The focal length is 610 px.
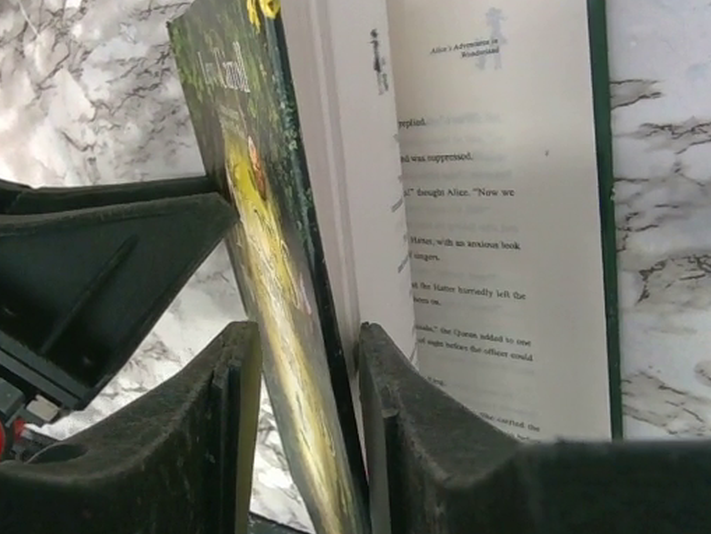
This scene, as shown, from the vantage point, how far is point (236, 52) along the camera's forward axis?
0.143 metres

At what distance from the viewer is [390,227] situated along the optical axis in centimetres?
16.5

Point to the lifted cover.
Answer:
(271,239)

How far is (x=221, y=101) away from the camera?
175 mm

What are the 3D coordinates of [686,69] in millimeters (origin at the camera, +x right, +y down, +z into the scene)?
(79, -47, 146)

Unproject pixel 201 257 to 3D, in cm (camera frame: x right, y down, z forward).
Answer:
(-5.6, -0.3, 21.7)

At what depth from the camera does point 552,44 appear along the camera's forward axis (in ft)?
0.527

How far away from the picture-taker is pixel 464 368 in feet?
0.740

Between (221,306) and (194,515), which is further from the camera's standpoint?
(221,306)

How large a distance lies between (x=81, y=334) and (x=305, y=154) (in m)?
0.119

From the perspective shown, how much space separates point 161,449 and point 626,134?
140 mm

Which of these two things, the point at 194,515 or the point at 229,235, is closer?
the point at 194,515

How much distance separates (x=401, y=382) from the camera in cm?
10.0

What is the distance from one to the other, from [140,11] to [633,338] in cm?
22.3

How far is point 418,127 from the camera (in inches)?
7.65

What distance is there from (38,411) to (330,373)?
11.1cm

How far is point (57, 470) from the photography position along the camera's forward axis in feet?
0.207
